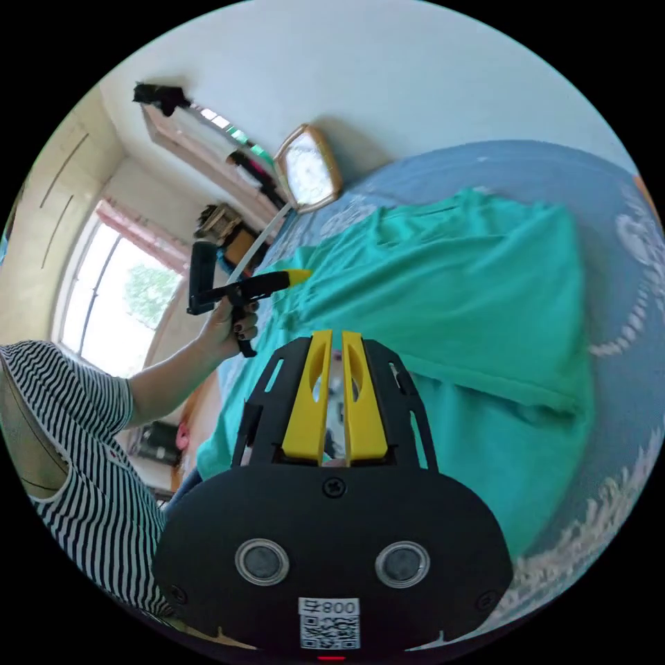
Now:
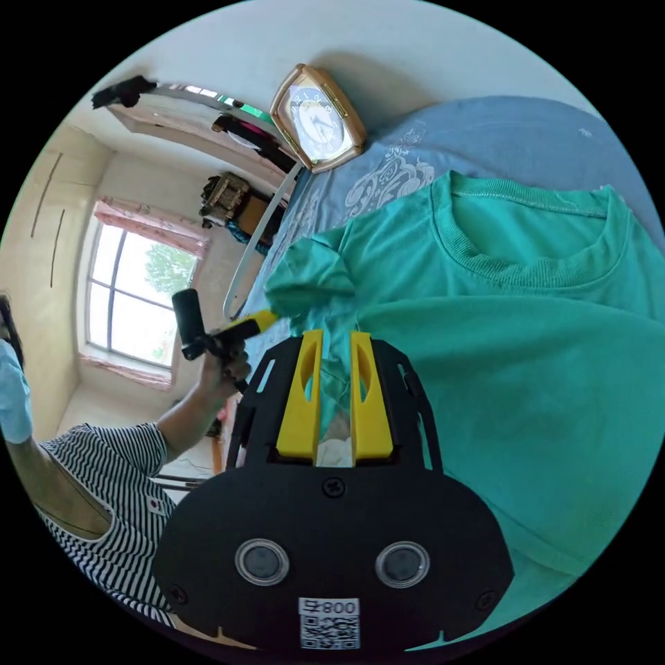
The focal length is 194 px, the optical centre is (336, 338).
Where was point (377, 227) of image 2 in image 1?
[337, 242]
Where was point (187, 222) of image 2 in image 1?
[178, 243]
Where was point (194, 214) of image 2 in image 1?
[187, 236]
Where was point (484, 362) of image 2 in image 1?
[384, 282]
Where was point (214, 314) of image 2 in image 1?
[188, 337]
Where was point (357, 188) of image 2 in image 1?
[329, 223]
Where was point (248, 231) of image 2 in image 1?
[233, 261]
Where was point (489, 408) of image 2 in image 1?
[389, 301]
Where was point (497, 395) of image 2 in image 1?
[393, 294]
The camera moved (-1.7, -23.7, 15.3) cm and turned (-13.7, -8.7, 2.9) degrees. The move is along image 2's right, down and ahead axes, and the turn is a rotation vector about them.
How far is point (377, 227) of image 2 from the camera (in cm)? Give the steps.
Match in image 1: (337, 242)
Lens distortion: too large to triangulate
Depth ≈ 38.4 cm
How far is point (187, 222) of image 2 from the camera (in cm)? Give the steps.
Match in image 1: (178, 243)
Lens distortion: too large to triangulate
Depth ≈ 252.5 cm
